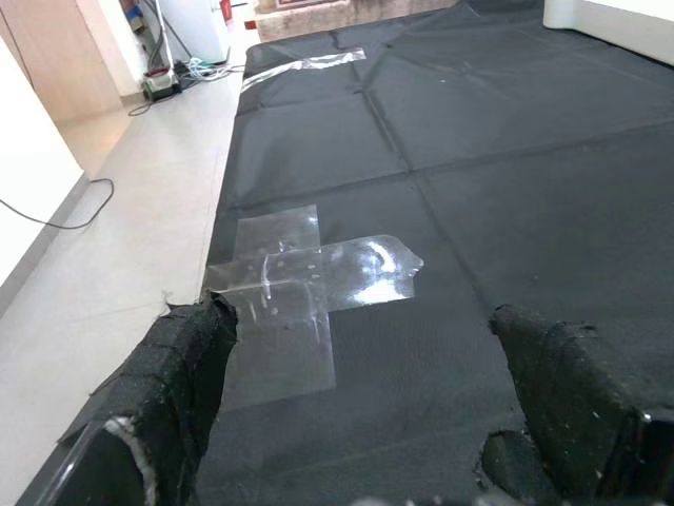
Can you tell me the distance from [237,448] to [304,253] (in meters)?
0.131

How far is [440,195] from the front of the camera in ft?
1.000

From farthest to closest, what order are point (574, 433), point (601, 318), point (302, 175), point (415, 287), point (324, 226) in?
point (302, 175), point (324, 226), point (415, 287), point (601, 318), point (574, 433)

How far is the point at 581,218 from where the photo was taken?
0.261 metres

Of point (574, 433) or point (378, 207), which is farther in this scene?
point (378, 207)

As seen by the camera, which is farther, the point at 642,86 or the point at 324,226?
the point at 642,86

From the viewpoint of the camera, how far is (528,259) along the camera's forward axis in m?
0.240

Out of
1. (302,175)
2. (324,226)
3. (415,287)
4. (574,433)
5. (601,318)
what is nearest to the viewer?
(574,433)

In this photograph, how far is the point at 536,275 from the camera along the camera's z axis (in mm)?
229

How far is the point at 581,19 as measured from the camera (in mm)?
530

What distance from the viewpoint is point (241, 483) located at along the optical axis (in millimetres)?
174

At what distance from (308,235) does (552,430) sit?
0.765ft

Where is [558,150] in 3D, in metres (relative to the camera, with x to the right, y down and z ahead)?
(0.169, -0.079, 0.329)

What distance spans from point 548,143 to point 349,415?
0.271 meters

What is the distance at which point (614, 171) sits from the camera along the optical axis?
29.6cm

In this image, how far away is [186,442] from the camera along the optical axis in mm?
73

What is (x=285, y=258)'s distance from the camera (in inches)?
11.07

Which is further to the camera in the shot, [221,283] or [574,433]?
[221,283]

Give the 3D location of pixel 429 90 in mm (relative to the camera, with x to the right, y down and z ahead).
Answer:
(97, -179, 470)

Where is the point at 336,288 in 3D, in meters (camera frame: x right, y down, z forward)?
(-0.002, 0.021, 0.254)

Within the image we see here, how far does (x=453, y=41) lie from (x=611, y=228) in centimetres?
46.1

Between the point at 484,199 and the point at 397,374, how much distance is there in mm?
148

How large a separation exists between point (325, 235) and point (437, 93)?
25.6cm
